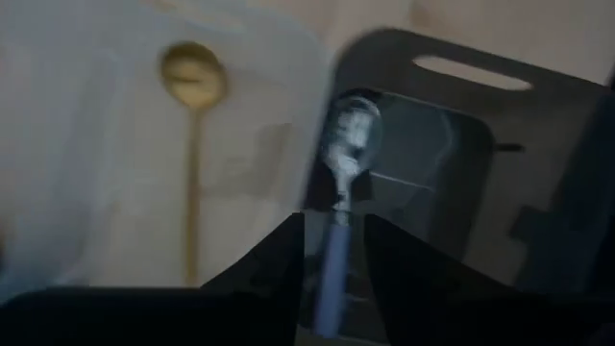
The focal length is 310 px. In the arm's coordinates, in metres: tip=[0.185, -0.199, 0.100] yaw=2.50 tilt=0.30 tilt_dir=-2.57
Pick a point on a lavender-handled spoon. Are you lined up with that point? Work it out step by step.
Lavender-handled spoon: at (343, 168)
Spot straight below the gripper: (307, 192)
Offset right in the image: about 0.022 m
Offset up in the image: about 0.018 m
Image right, in the arm's axes = (cos(yaw), sin(yaw)) = (cos(2.50), sin(2.50)) = (-0.801, 0.598)
Image up, in the arm's axes = (-sin(yaw), cos(yaw)) = (-0.598, -0.801)
Move = offset right * image right + offset up * image up = 0.022 * (-0.801, 0.598) + 0.018 * (-0.598, -0.801) = (-0.028, -0.001) m
Target = tip + move = (0.185, -0.199) + (-0.028, -0.001) = (0.157, -0.200) m
Distance to move = sqrt((-0.028)^2 + (-0.001)^2) = 0.028 m
Lined up (within 0.02 m)? 0.028 >= 0.02, so no
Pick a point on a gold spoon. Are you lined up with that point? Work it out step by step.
Gold spoon: at (192, 114)
Spot straight below the gripper: (307, 192)
Offset right in the image: about -0.078 m
Offset up in the image: about 0.055 m
Image right, in the arm's axes = (cos(yaw), sin(yaw)) = (cos(2.50), sin(2.50)) = (-0.801, 0.598)
Image up, in the arm's axes = (-sin(yaw), cos(yaw)) = (-0.598, -0.801)
Move = offset right * image right + offset up * image up = -0.078 * (-0.801, 0.598) + 0.055 * (-0.598, -0.801) = (0.030, -0.091) m
Target = tip + move = (0.185, -0.199) + (0.030, -0.091) = (0.215, -0.290) m
Distance to move = sqrt(0.030^2 + (-0.091)^2) = 0.096 m
Lined up (within 0.02 m)? 0.096 >= 0.02, so no
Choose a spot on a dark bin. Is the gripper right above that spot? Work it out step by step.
Dark bin: at (461, 144)
Spot straight below the gripper: (307, 192)
Offset right in the image: about 0.116 m
Offset up in the image: about 0.034 m
Image right, in the arm's axes = (cos(yaw), sin(yaw)) = (cos(2.50), sin(2.50)) = (-0.801, 0.598)
Image up, in the arm's axes = (-sin(yaw), cos(yaw)) = (-0.598, -0.801)
Move = offset right * image right + offset up * image up = 0.116 * (-0.801, 0.598) + 0.034 * (-0.598, -0.801) = (-0.113, 0.042) m
Target = tip + move = (0.185, -0.199) + (-0.113, 0.042) = (0.072, -0.157) m
Distance to move = sqrt((-0.113)^2 + 0.042^2) = 0.121 m
Lined up (within 0.02 m)? 0.121 >= 0.02, so no
